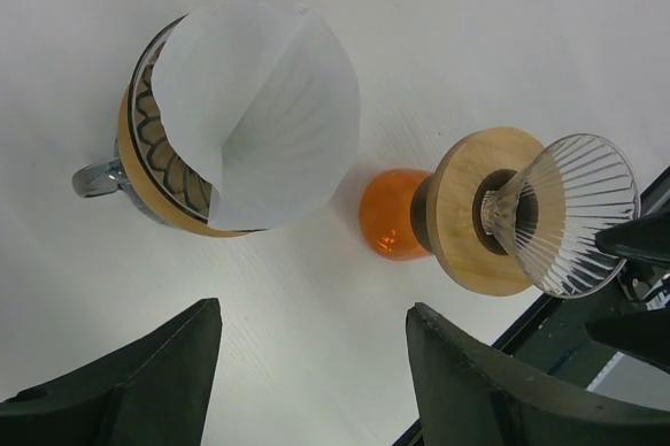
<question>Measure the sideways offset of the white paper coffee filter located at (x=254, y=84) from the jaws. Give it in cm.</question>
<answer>3.2 left</answer>
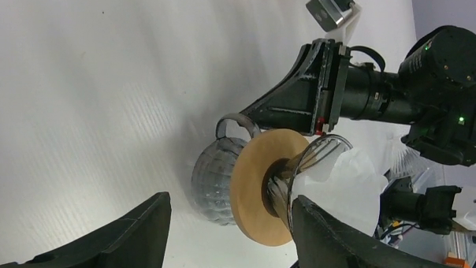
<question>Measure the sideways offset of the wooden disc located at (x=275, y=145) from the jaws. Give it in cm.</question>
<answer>4.3 right</answer>
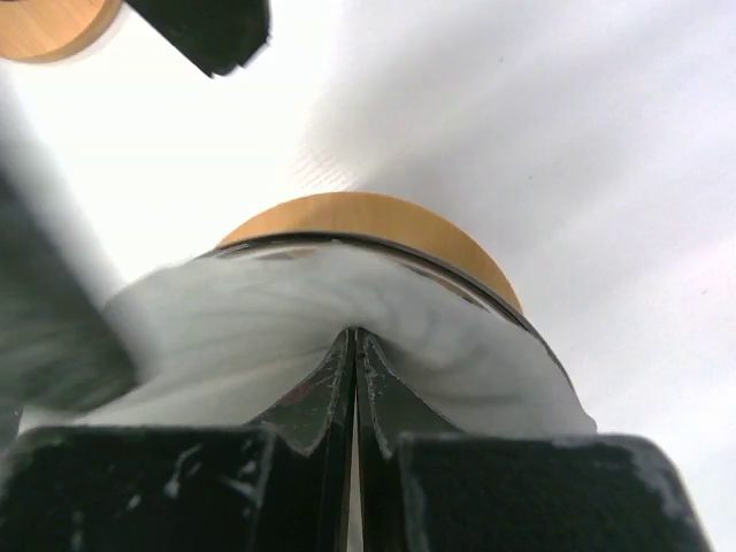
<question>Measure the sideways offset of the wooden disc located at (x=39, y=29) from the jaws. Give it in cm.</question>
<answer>16.1 left</answer>
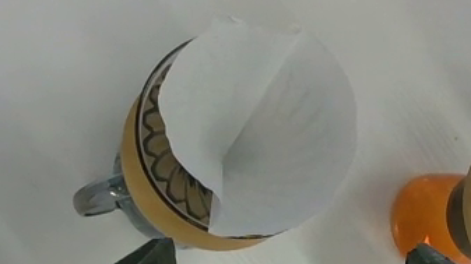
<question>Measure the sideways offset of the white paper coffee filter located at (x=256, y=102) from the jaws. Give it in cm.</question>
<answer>1.8 left</answer>
